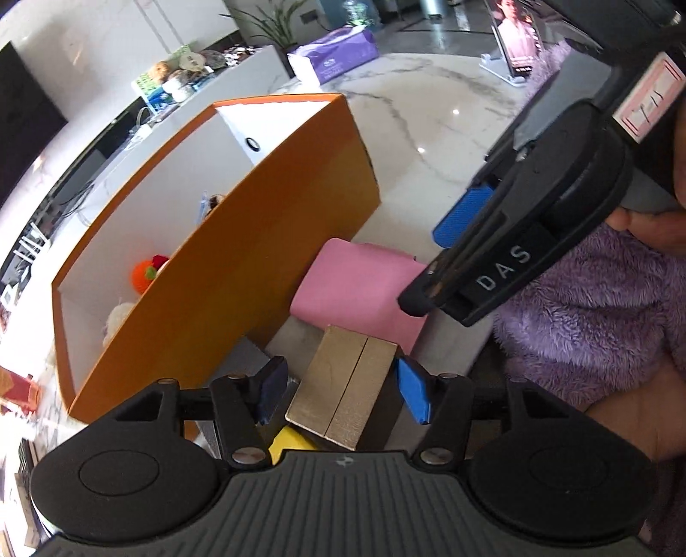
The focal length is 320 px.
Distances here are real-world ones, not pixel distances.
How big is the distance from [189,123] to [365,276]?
28.4 centimetres

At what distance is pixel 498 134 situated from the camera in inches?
11.40

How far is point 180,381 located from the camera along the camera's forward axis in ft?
0.650

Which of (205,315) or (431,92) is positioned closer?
(205,315)

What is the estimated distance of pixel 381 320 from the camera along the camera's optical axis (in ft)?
0.657

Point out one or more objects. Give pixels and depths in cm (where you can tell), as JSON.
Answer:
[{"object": "pink case", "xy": [360, 291], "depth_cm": 21.6}, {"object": "fuzzy purple sleeve", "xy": [591, 317], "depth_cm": 12.4}, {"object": "yellow lid", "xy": [289, 441]}, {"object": "gold block", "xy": [343, 387], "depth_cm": 13.7}]

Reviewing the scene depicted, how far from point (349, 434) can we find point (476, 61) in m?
0.564

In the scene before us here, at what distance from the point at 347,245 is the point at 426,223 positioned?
7.2 centimetres

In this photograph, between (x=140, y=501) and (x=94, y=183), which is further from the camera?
(x=94, y=183)

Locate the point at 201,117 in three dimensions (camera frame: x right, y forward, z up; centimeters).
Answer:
(-17.0, 31.7, 20.2)

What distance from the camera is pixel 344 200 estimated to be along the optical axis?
25.5 centimetres

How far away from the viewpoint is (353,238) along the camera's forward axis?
0.912 feet

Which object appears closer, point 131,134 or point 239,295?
point 239,295

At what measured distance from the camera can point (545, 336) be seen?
14.5 cm

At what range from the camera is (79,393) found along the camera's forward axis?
13.8cm

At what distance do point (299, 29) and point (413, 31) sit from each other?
33.19 inches

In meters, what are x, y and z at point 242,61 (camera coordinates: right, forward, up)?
(-0.590, 1.459, 1.314)

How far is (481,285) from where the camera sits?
0.098 meters
